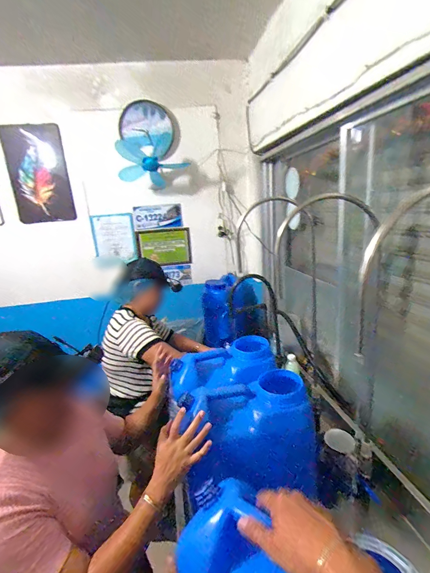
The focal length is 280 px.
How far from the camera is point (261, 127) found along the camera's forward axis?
145.4 centimetres

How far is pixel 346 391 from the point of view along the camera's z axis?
116.8 cm

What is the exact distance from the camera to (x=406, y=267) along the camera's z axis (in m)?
1.010

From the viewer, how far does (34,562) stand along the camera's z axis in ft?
1.626

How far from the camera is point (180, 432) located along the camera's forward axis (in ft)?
2.078

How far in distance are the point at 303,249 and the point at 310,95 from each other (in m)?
0.781

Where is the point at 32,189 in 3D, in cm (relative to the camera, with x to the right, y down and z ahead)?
(-101.2, -53.7, 155.8)

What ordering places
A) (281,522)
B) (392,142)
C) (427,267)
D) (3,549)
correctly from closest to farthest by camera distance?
(281,522) → (3,549) → (392,142) → (427,267)

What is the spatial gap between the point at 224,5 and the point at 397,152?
118.9 cm

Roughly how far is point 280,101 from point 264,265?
2.859 feet

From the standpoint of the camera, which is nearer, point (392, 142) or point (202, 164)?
point (392, 142)

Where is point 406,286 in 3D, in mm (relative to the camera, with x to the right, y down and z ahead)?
(703, 1, 1031)

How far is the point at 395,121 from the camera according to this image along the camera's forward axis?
78.2 cm

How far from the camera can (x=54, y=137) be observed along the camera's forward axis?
4.865 ft

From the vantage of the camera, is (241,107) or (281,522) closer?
(281,522)

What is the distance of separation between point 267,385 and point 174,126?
1432 millimetres

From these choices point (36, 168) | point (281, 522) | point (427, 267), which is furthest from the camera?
point (36, 168)

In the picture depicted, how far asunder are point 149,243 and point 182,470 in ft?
4.260

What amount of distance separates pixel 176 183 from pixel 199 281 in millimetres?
613

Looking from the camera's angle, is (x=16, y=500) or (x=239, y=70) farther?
(x=239, y=70)

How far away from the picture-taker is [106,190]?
1.520m

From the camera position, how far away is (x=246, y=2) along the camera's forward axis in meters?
1.356

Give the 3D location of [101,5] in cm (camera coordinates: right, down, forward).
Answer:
(-44.9, -111.2, 111.3)
